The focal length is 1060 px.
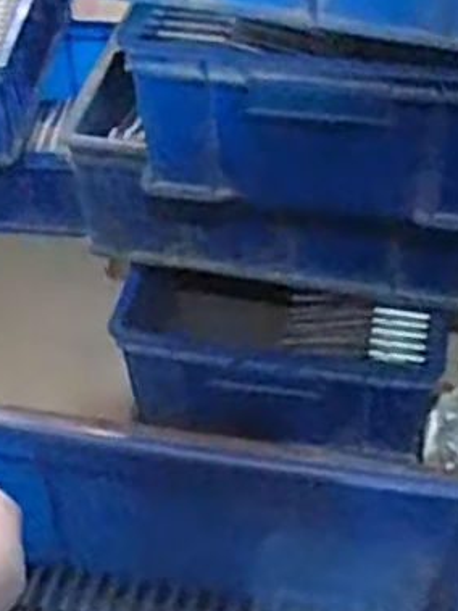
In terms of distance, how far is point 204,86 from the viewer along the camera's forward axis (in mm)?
735

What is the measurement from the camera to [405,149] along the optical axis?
76.3cm

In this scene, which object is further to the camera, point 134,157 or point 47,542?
point 134,157

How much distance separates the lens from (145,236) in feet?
3.167

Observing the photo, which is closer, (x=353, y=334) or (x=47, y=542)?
(x=47, y=542)

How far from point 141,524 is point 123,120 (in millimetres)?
460

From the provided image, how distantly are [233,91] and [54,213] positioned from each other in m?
0.495

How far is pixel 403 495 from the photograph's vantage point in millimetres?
574

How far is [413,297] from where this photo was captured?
0.930 metres

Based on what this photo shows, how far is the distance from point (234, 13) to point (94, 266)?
1.618 feet

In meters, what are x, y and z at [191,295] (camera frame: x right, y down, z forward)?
(-0.041, -0.011, 1.154)

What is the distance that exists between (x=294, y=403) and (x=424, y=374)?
120 mm

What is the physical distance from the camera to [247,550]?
24.75 inches

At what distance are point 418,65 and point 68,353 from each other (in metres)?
0.626

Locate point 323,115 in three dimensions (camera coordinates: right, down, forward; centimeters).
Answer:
(6.6, -13.3, 73.3)

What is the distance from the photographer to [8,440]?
0.596 meters

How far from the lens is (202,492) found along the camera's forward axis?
23.52 inches

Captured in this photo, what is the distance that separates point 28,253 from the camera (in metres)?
1.178

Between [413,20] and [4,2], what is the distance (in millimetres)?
581

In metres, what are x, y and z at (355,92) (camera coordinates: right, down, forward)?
(0.086, -0.145, 0.718)
